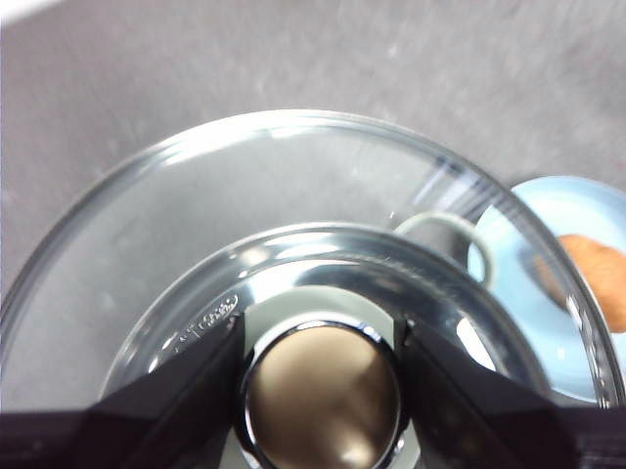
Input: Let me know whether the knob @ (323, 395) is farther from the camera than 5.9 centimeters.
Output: Yes
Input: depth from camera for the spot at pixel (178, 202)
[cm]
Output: 43.8
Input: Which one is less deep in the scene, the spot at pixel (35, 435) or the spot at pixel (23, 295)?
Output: spot at pixel (35, 435)
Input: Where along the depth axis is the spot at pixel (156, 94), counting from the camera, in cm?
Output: 47.0
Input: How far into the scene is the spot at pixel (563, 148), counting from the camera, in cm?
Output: 46.9
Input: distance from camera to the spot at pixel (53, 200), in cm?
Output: 41.9
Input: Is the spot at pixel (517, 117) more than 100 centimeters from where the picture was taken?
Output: No
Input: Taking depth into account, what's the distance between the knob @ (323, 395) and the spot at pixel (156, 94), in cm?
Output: 44.5
